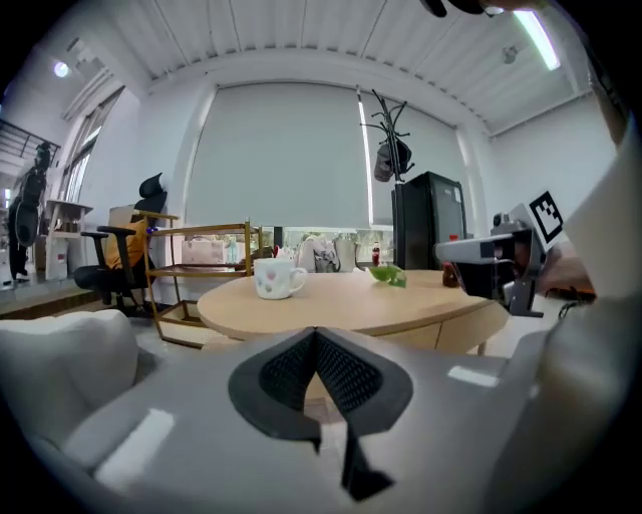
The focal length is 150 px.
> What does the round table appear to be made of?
The round table appears to be made of light-coloured wood.
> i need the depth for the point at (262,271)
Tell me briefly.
Roughly 0.316 metres.
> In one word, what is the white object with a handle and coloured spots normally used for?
Drinking
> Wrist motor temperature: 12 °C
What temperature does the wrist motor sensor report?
12 °C
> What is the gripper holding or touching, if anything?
Nothing
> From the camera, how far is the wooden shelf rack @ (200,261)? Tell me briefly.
Estimated at 0.994 metres.
